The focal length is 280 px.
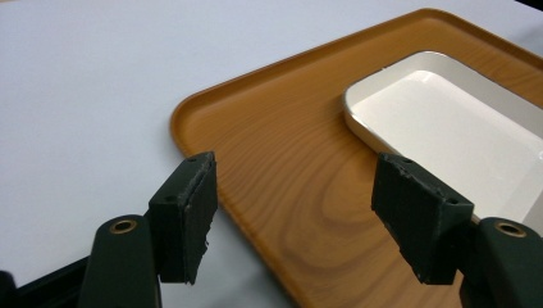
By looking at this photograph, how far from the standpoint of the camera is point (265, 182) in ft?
0.595

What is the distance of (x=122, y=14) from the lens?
0.292 metres

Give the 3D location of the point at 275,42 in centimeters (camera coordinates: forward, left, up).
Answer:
(29.6, -0.5, 11.9)

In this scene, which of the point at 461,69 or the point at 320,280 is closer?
the point at 320,280

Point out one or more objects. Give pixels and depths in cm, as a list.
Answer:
- dish (448, 128): 23.6 cm

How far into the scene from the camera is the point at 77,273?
6.1 centimetres

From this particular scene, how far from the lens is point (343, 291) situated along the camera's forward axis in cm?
14.6

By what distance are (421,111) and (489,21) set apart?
0.861ft

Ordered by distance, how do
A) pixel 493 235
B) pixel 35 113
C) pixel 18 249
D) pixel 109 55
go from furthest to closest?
pixel 109 55 > pixel 35 113 > pixel 18 249 > pixel 493 235

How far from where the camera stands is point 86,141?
19.2cm

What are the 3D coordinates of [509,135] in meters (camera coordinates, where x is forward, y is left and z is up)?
(0.240, -0.207, 0.016)

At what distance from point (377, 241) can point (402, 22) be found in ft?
0.951

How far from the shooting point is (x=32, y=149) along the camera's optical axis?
0.599 ft

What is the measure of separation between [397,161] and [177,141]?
13.8 cm

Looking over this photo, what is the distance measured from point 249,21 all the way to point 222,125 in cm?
16.9

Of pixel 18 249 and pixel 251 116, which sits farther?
pixel 251 116

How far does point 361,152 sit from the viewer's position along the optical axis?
0.208 m

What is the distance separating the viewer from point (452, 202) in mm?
70
